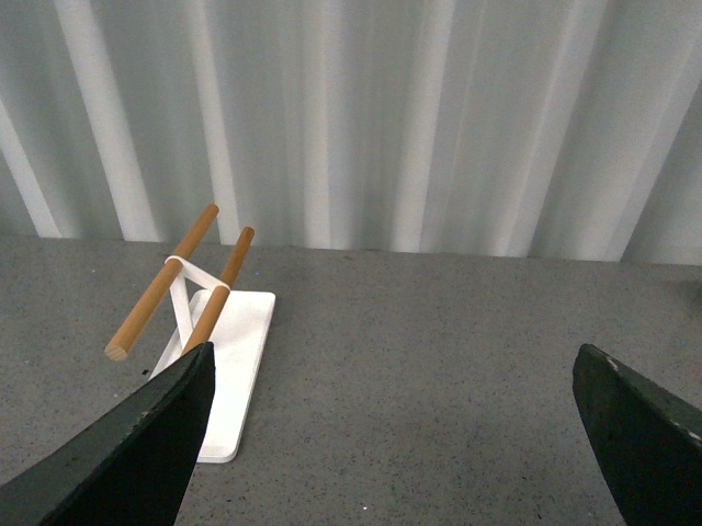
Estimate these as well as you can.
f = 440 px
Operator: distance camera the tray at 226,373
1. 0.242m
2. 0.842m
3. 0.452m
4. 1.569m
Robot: 3
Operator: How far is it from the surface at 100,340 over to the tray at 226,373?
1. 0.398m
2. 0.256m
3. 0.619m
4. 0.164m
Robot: 4
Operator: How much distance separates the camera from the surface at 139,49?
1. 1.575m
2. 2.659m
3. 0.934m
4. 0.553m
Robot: 4
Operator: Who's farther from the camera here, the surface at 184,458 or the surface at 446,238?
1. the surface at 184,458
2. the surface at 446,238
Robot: 2
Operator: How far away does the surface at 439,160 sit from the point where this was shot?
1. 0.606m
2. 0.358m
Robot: 1
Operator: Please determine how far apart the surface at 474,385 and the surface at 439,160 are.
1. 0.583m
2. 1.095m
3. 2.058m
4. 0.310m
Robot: 4
